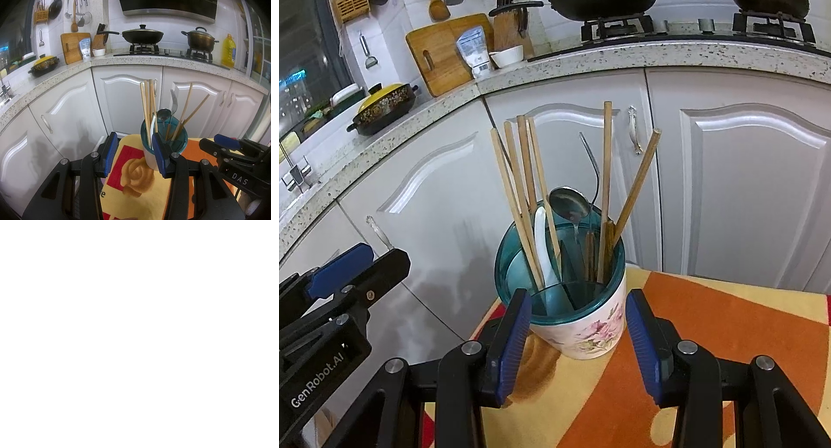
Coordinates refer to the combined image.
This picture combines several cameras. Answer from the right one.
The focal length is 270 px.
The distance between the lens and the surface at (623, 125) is 51.8 cm.
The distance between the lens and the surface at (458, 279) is 72.4 cm.
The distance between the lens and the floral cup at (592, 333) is 22.1 cm.
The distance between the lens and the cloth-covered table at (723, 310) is 25.8 cm.
